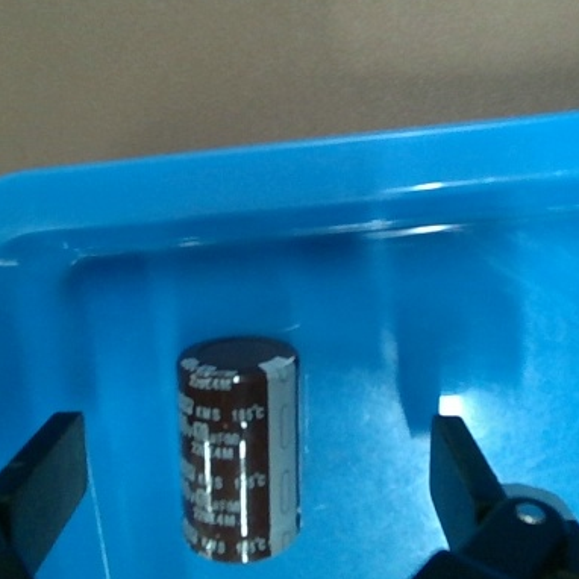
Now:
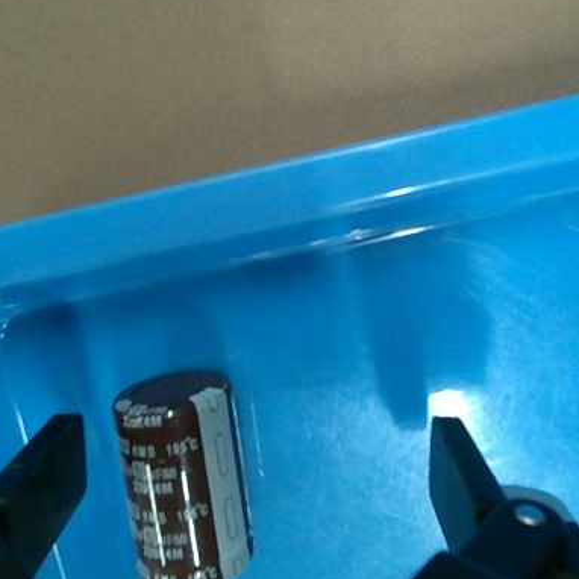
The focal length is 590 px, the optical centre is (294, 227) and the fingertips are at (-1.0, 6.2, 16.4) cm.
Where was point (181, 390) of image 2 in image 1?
[250, 355]
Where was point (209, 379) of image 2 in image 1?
[278, 348]
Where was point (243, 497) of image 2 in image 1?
[297, 472]
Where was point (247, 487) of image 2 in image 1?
[301, 463]
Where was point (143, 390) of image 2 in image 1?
[210, 350]
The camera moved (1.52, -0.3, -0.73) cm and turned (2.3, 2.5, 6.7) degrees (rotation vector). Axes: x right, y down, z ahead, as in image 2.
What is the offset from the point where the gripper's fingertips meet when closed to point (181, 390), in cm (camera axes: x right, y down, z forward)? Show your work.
Match in image 1: (250, 355)
Lens distortion: small
Corrected for the turn = (250, 355) rotated by (-2.3, -2.5, -6.7) degrees = (240, 386)
Disparity in x = 240 − 181 = 59 px
Pixels from centre = 240 − 294 = -54 px
Depth = (focal length × move right − pixels from centre × move ahead) / disparity = (590 × 1.52 − (-54) × (-0.73)) / 59 = (896.8 − 39.42) / 59 = 857.38 / 59 = 14.5 cm
Right of the camera = (x − centre x) × depth / focal length = (181 − 294) × 14.5 / 590 = -2.8 cm
Down from the camera = (y − centre y) × depth / focal length = (390 − 227) × 14.5 / 590 = 4.0 cm
From the fingertips = (right, down, depth) − fingertips = (-2.8, 4.0, 14.5) − (-1.0, 6.2, 16.4) = (-1.8, -2.2, -1.9) cm
Is that point where the fingertips would close? no
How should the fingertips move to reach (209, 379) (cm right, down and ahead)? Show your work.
Match in image 1: (278, 348)
Lens distortion: small
Corrected for the turn = (278, 348) rotated by (-2.3, -2.5, -6.7) degrees = (268, 376)
Disparity in x = 268 − 209 = 59 px
Pixels from centre = 268 − 294 = -26 px
Depth = (focal length × move right − pixels from centre × move ahead) / disparity = (590 × 1.52 − (-26) × (-0.73)) / 59 = (896.8 − 18.98) / 59 = 877.82 / 59 = 14.9 cm
Right of the camera = (x − centre x) × depth / focal length = (209 − 294) × 14.9 / 590 = -2.1 cm
Down from the camera = (y − centre y) × depth / focal length = (379 − 227) × 14.9 / 590 = 3.8 cm
From the fingertips = (right, down, depth) − fingertips = (-2.1, 3.8, 14.9) − (-1.0, 6.2, 16.4) = (-1.1, -2.4, -1.5) cm
Is that point where the fingertips would close? no
